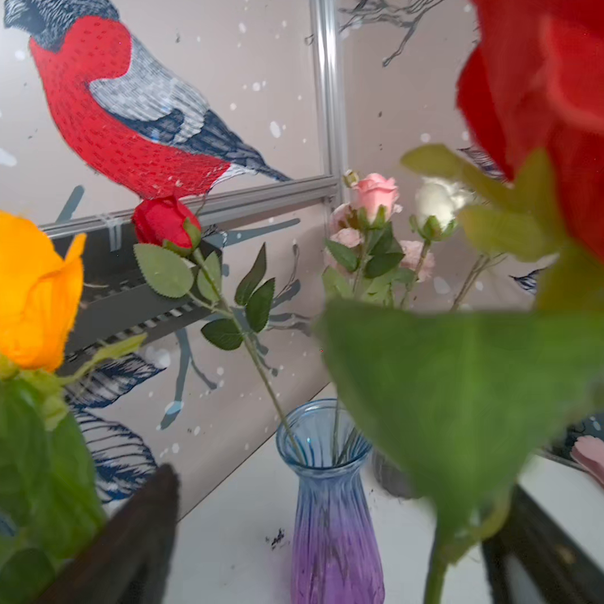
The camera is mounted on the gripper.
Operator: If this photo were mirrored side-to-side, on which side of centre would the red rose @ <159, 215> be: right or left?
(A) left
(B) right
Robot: B
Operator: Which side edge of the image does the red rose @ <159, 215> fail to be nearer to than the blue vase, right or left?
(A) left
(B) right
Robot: B
